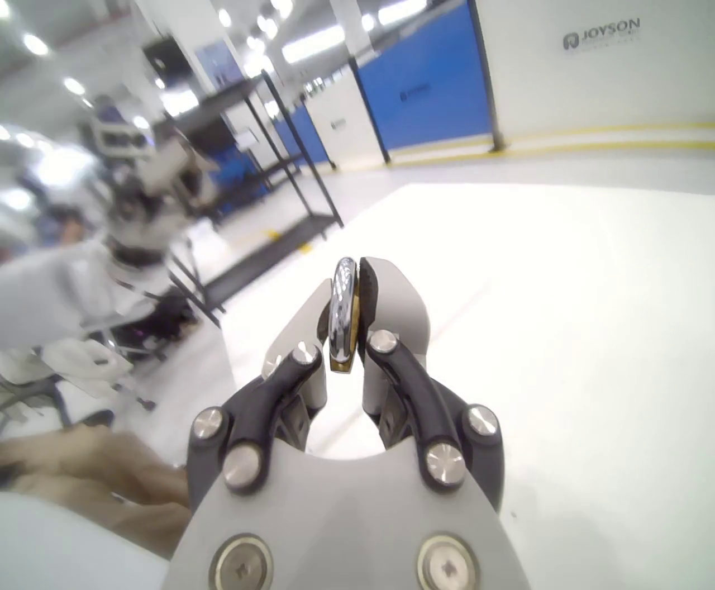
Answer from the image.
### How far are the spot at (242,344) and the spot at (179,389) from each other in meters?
1.56

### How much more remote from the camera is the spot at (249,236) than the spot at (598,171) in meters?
1.87

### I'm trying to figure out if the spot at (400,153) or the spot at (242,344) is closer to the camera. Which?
spot at (242,344)

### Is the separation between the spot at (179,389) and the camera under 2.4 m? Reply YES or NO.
YES.

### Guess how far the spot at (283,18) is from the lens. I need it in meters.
4.02

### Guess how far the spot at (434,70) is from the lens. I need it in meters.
2.29

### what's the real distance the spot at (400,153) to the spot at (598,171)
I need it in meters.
2.23

